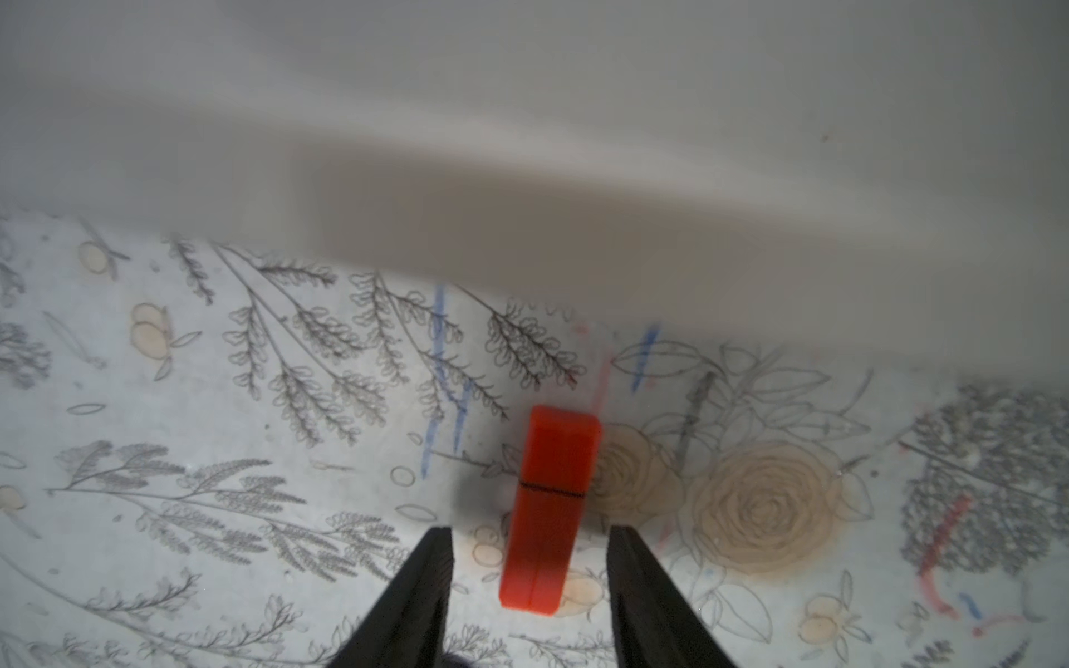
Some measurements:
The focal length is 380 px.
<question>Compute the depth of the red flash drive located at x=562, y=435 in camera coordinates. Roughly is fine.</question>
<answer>approx. 9 cm</answer>
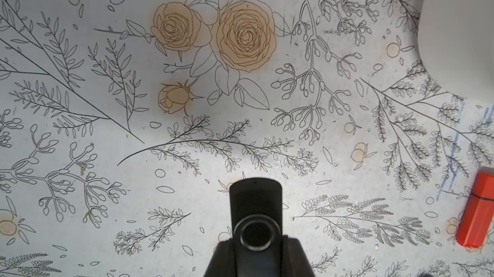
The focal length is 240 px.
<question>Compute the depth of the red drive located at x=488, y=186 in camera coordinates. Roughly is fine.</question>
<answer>approx. 17 cm</answer>
